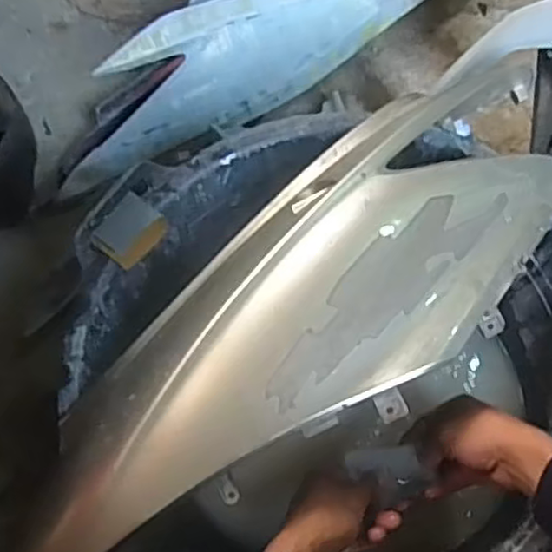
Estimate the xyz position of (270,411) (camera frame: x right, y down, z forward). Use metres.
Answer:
(-0.003, 0.096, 0.462)

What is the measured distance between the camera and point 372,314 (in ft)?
1.608

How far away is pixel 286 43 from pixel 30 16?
404 millimetres

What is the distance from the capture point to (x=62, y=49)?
103.2 cm

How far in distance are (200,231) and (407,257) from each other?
0.227 meters

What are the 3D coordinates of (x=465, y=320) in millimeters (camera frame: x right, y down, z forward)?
(146, 35, 499)

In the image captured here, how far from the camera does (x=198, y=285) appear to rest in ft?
1.792

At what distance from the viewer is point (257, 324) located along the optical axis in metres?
0.481

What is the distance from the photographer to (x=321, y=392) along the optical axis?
0.466 m

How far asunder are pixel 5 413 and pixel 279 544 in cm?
45.7

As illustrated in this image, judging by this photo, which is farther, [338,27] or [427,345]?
[338,27]

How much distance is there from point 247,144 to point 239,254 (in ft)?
0.440

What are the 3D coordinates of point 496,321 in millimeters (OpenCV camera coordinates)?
(178, 37, 521)

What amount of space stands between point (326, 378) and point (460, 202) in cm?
18.4

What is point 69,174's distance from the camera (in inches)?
35.04

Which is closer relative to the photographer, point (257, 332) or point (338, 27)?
point (257, 332)

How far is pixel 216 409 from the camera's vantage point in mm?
466

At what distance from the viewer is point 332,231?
511mm

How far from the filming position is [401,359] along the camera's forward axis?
0.480 m

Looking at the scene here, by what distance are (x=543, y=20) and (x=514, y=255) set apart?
29.5 centimetres
